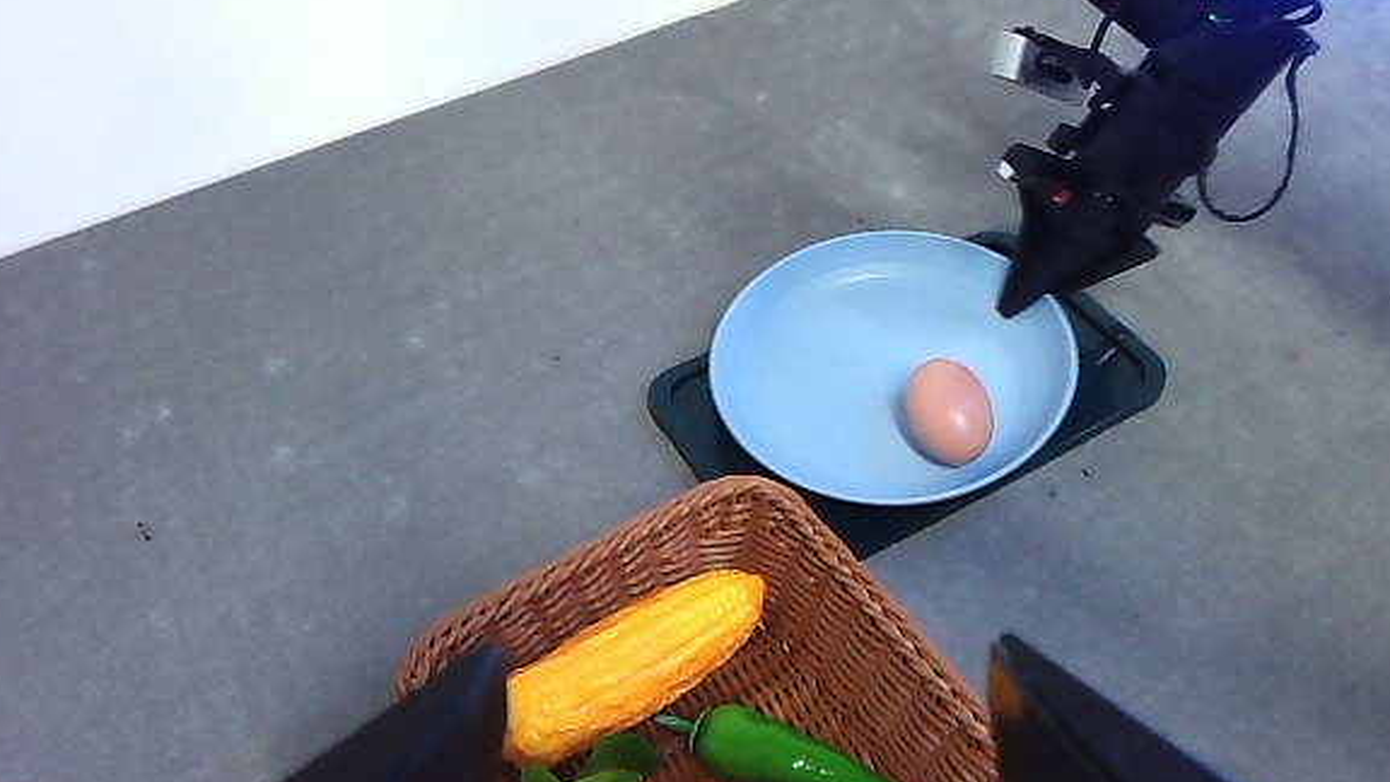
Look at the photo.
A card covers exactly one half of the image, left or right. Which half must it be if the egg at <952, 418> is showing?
left
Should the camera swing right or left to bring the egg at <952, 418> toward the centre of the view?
right
